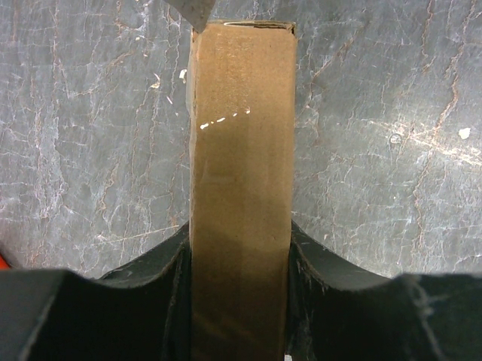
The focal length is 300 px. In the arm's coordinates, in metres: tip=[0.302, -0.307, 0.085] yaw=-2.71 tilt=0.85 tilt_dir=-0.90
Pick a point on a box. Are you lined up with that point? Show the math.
Box: pixel (241, 173)
Where the gripper would land if lowered vertically: (269, 202)
Offset right in the picture ≈ 0.017 m (as if seen from straight overhead; perspective puts the point's pixel left of the landing spot)
Offset up in the picture ≈ 0.024 m
Picture right, in the arm's axes = (cos(yaw), sin(yaw)) = (cos(-2.71), sin(-2.71)) = (-0.908, -0.418)
Picture up, in the arm's axes = (-sin(yaw), cos(yaw)) = (0.418, -0.908)
Move = offset right * picture right + offset up * picture up = 0.017 * (-0.908, -0.418) + 0.024 * (0.418, -0.908) = (-0.005, -0.029) m
Target = tip + move = (0.302, -0.307) + (-0.005, -0.029) = (0.297, -0.336) m
Length of the move = sqrt((-0.005)^2 + (-0.029)^2) = 0.029 m
Lined up (within 0.02 m)? 0.029 >= 0.02, so no
